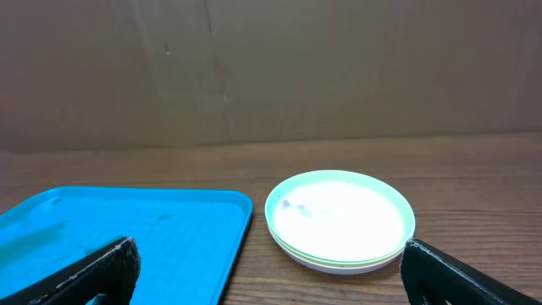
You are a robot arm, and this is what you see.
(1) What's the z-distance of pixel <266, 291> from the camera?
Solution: Estimated at 0.29 meters.
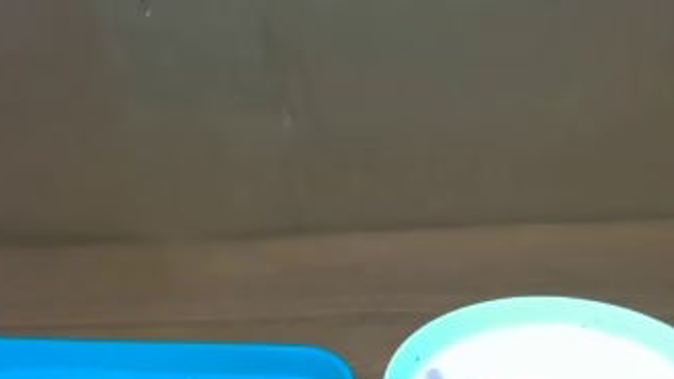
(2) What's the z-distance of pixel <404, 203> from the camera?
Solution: Estimated at 0.63 meters.
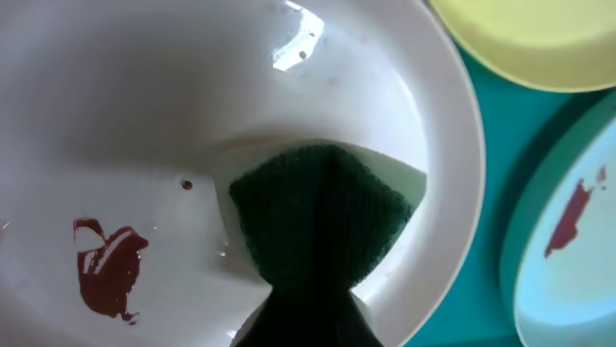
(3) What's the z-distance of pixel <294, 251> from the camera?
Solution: Estimated at 0.07 meters.
